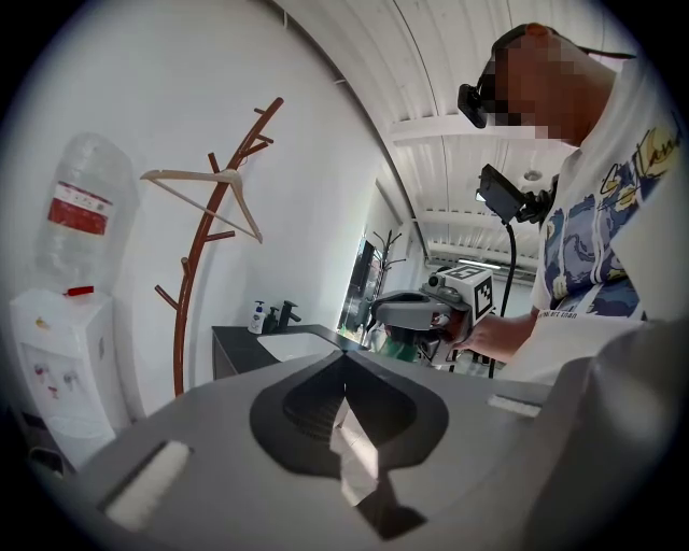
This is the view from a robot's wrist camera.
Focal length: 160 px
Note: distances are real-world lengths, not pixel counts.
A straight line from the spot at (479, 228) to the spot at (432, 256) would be 5.9ft long.
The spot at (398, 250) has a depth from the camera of 9.3ft.
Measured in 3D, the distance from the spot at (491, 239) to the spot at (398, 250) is 6.8ft.
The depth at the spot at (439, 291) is 0.8ft.
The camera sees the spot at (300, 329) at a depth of 3.4ft.
